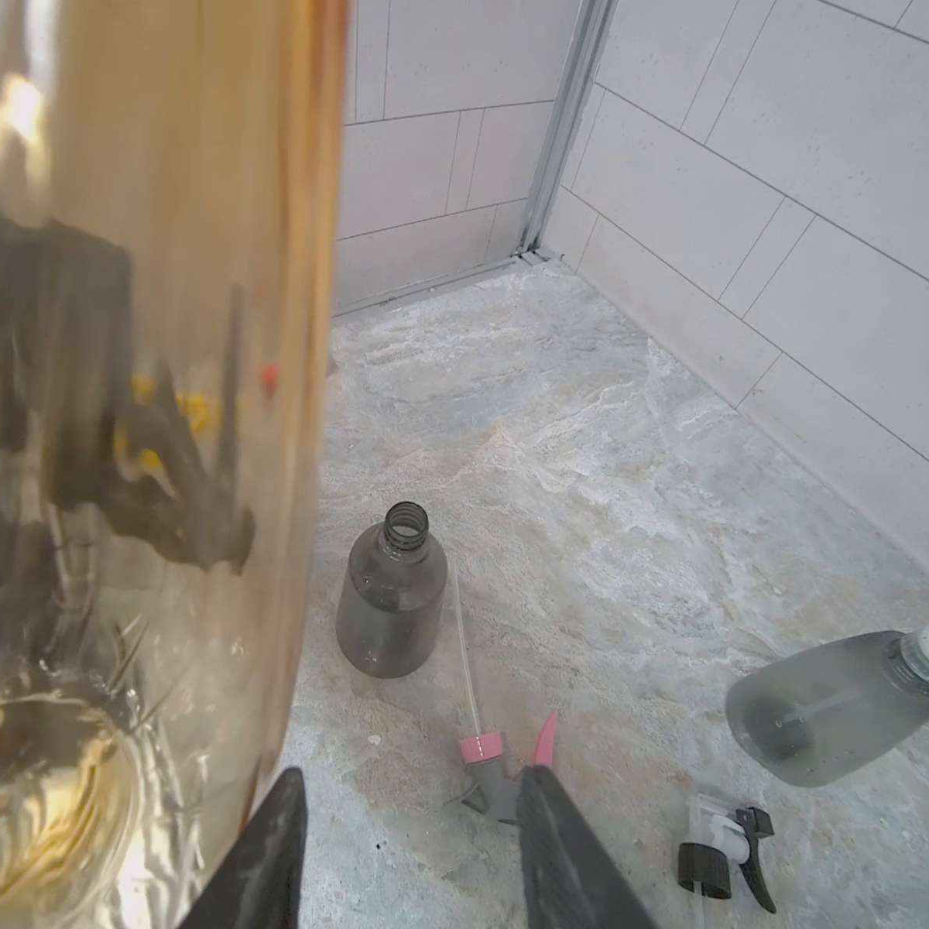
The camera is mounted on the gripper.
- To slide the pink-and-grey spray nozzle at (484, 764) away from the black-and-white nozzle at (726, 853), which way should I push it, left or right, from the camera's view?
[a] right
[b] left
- b
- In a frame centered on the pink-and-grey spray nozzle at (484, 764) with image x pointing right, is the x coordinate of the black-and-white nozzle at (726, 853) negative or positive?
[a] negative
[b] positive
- b
